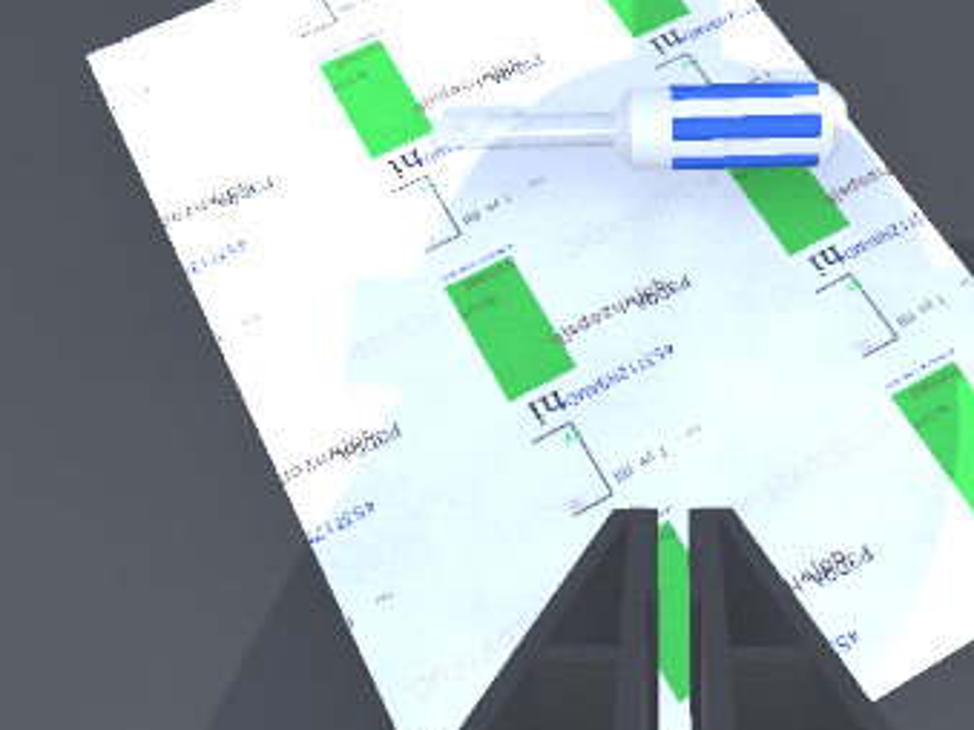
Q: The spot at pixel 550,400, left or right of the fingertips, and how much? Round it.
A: 2 cm to the left
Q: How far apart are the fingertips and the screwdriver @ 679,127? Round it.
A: about 12 cm
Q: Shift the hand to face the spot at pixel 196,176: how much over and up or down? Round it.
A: 9 cm to the left / 1 cm up
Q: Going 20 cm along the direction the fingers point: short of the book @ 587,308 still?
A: no
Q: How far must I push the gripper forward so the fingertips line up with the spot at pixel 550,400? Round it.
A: about 9 cm
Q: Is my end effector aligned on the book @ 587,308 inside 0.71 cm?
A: no
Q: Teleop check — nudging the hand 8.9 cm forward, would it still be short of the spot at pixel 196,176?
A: yes
